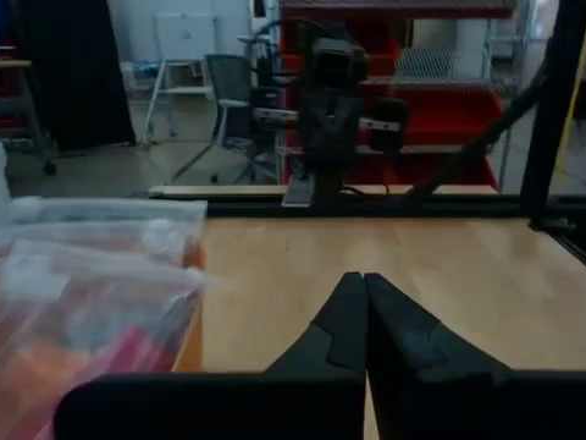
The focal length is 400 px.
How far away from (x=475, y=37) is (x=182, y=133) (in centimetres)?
370.0

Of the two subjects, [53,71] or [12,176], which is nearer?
[12,176]

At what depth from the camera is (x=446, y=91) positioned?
207.3 cm

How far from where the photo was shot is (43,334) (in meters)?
0.309

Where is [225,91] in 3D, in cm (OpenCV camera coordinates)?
(-53.2, -102.3, 320.3)

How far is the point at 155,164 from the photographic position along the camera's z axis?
3972mm

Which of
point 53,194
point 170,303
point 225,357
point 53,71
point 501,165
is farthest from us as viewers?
point 53,71

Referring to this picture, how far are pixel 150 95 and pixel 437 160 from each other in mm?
4068

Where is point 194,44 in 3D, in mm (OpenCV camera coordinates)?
(-1155, -2077, 4800)

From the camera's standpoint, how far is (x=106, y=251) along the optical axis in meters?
0.340

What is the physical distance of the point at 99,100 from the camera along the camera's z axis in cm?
444.7

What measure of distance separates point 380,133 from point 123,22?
5.216 m

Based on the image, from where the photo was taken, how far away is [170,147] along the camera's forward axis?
4616mm

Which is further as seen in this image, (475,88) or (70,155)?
(70,155)

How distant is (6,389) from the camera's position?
296 millimetres

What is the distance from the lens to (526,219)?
0.670m

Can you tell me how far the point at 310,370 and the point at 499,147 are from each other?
2.303 m
